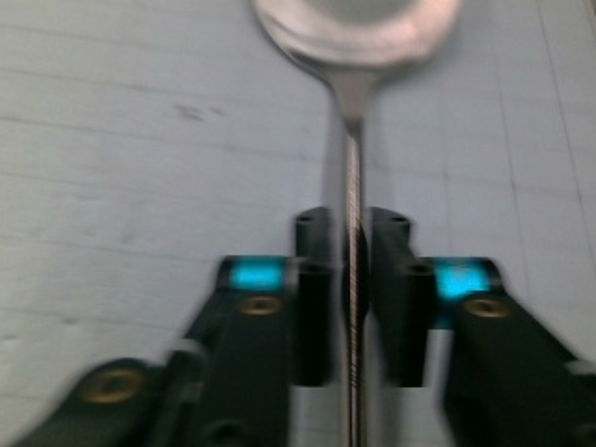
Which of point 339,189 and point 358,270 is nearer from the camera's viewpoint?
point 358,270

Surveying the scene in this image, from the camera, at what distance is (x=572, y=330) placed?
0.380ft

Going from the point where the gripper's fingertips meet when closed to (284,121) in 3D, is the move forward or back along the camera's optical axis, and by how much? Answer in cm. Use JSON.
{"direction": "forward", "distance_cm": 2.6}

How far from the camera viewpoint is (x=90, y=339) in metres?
0.106

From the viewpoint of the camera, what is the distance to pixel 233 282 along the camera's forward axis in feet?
0.251

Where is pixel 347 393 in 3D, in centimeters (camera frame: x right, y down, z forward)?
(1.1, 3.7, 8.8)

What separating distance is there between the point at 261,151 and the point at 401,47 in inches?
2.35

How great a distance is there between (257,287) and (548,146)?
127 millimetres

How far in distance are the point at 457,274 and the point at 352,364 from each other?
0.101ft

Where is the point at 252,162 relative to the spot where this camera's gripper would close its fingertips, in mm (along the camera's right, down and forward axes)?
(-27, -27, 18)

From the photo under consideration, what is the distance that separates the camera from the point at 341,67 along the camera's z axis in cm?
13.9

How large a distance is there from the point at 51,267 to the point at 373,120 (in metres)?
0.110

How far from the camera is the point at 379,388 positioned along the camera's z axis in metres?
0.089

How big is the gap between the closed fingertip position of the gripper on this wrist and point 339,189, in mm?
23

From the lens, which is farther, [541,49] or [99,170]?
[541,49]

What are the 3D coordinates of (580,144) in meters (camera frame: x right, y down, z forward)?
(0.104, -0.029, 0.145)

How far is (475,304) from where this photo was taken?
69 mm

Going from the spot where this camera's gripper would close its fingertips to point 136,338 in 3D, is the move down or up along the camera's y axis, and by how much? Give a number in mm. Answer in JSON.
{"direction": "down", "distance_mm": 23}

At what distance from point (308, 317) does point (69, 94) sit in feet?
0.386

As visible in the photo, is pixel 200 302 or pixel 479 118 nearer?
pixel 200 302

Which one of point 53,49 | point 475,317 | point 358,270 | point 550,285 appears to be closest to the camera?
point 475,317

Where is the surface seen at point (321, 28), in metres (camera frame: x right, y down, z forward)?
(0.008, -0.068, 0.141)

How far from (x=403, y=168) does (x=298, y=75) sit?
50 millimetres

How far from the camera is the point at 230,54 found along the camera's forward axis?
0.492 ft

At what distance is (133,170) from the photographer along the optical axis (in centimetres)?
12.7

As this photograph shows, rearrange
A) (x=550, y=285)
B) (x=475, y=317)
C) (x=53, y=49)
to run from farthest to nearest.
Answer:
1. (x=53, y=49)
2. (x=550, y=285)
3. (x=475, y=317)

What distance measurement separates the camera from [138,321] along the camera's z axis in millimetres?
109
